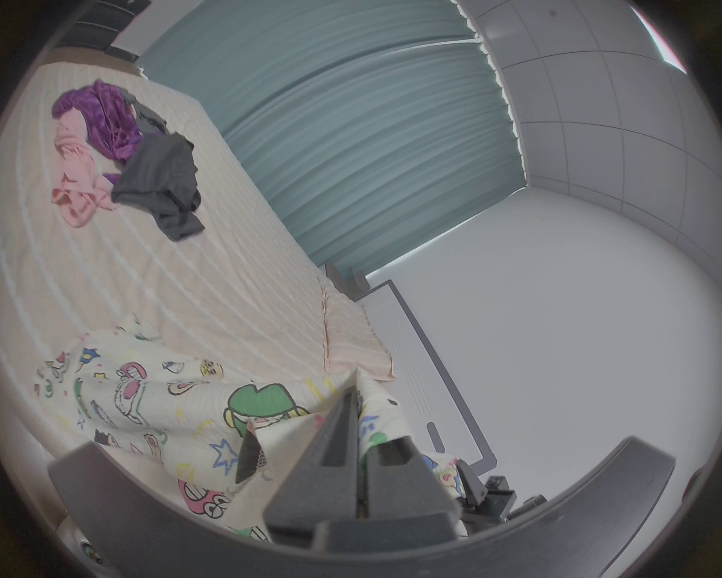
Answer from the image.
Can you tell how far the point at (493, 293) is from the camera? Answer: 1.092 m.
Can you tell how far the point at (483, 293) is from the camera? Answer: 1.136 m.
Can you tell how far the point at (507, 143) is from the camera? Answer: 1.427 m.
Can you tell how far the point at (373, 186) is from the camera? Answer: 1.542 m.
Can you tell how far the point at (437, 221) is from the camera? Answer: 1.815 m.
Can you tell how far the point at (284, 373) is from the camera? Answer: 0.533 m.
